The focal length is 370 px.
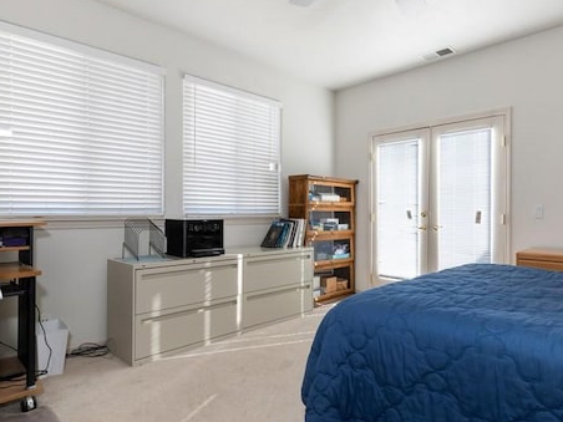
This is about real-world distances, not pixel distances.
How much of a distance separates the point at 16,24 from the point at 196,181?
158 centimetres

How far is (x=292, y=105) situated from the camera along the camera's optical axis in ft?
14.1

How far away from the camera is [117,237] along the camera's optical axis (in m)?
3.11

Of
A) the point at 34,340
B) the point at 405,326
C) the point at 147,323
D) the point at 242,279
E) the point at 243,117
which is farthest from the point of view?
the point at 243,117

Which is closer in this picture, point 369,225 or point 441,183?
point 441,183

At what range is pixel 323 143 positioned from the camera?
4.65 metres

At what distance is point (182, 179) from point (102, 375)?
164cm

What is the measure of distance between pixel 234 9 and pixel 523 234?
3.05 metres

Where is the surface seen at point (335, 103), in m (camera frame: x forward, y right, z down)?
(4.78, 0.72, -1.38)

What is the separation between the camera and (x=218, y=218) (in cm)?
368

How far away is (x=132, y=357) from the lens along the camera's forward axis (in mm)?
2688

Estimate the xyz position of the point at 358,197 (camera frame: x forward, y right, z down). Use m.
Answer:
(4.52, 0.96, -0.17)

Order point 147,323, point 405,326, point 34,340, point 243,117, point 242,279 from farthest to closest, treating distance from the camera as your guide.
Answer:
1. point 243,117
2. point 242,279
3. point 147,323
4. point 34,340
5. point 405,326

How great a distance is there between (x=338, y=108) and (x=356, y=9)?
6.47ft

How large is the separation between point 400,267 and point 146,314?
2.64 meters

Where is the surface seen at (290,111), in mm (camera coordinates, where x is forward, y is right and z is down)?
(4296, 127, -1134)

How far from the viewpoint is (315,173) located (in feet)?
14.9

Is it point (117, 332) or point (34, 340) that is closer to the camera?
point (34, 340)

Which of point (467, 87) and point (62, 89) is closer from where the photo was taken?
point (62, 89)

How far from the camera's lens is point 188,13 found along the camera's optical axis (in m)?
3.07

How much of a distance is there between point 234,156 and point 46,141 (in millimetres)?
1537

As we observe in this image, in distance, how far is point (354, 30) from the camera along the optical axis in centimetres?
313

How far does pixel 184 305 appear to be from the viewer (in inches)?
116
